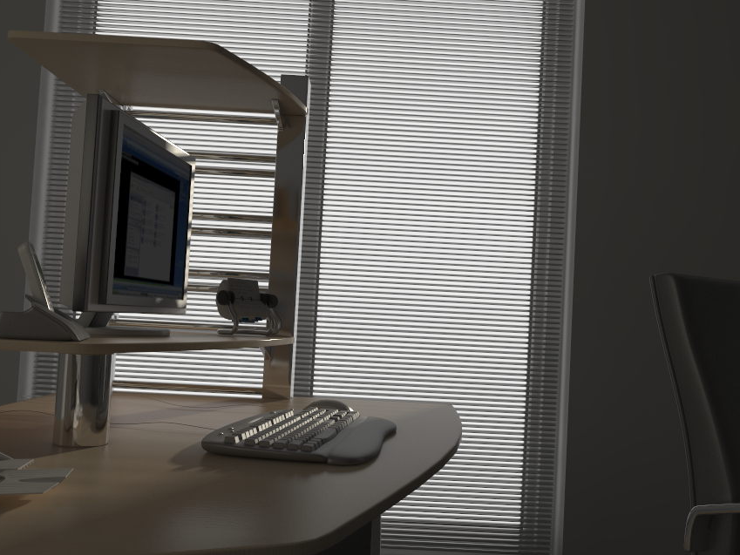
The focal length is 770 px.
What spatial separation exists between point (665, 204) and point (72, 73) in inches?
81.9

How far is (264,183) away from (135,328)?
1.50 m

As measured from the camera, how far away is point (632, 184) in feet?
9.34

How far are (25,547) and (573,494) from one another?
241 centimetres

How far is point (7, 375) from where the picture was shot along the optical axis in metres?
2.83

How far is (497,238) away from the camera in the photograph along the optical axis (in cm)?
303

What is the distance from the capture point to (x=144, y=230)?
154 cm

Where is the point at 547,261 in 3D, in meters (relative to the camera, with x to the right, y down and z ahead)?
(0.69, -0.06, 2.98)

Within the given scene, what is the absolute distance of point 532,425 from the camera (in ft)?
9.72

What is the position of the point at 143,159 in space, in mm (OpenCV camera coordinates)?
(-440, -230, 1517)

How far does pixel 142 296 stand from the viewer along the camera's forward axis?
154 cm

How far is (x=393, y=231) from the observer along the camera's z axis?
9.95 ft

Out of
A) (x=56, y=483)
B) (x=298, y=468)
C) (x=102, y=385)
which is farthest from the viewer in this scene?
(x=102, y=385)

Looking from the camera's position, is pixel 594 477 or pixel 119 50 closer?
pixel 119 50

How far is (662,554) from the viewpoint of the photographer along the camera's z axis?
9.10ft

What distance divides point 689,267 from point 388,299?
112 centimetres

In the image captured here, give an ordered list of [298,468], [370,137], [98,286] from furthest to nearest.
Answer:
[370,137]
[98,286]
[298,468]

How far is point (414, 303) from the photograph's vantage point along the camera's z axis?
3.02 m

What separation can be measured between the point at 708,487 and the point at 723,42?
225cm

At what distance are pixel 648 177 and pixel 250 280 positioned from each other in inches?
65.7

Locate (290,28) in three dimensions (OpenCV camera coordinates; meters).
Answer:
(-0.31, -0.99, 3.08)

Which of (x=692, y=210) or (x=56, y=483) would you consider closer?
(x=56, y=483)
